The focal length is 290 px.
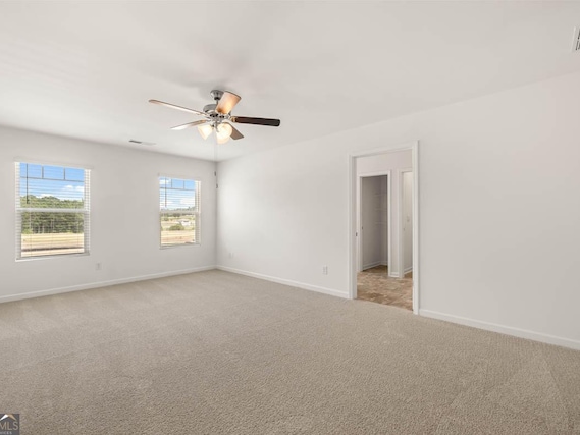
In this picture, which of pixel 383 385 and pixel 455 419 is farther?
pixel 383 385

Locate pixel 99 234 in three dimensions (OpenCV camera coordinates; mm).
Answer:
(-3373, 308, 5039)

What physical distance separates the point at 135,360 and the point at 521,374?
3170 mm

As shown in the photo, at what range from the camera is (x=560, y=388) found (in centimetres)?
214

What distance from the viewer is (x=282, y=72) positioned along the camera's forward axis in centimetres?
262

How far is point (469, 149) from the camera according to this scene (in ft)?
11.0

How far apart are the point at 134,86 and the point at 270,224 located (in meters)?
3.32

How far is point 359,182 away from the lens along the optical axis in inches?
249

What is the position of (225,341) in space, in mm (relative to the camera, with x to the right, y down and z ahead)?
(-646, 1246, 2893)

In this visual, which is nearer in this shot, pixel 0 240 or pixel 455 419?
pixel 455 419

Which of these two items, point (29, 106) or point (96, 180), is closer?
point (29, 106)

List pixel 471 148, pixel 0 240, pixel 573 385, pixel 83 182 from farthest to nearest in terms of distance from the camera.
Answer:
pixel 83 182, pixel 0 240, pixel 471 148, pixel 573 385

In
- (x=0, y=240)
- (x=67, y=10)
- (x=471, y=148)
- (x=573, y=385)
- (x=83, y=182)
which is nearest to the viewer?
(x=67, y=10)

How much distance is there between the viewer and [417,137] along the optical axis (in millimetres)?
3743

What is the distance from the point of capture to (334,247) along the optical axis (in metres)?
4.63

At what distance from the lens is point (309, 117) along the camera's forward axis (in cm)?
386

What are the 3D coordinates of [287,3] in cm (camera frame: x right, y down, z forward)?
(-1, -131, 179)

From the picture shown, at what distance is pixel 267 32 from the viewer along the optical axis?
2.05 metres

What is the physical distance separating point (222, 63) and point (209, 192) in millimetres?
4491

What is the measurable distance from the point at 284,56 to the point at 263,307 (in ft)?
9.95

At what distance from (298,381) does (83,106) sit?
374 cm

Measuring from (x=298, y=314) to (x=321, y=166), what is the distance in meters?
2.38

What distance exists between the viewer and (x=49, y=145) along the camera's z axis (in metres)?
4.54
